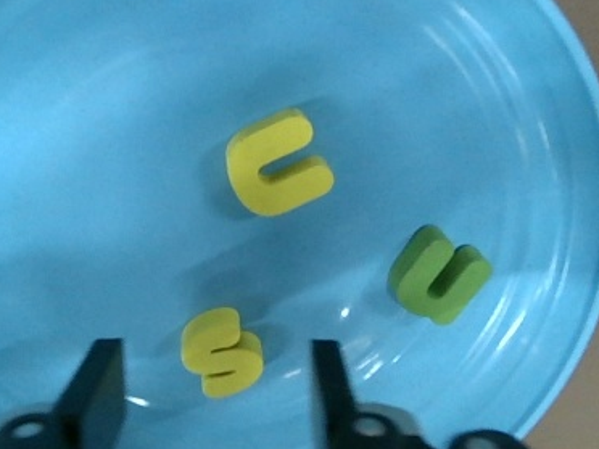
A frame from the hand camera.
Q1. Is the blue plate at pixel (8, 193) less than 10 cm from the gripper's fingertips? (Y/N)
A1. Y

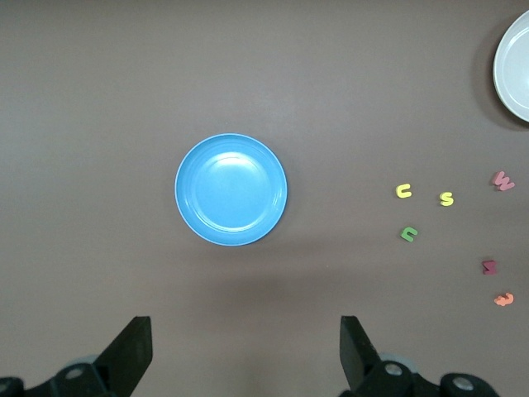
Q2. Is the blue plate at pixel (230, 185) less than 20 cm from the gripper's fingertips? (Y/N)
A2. N

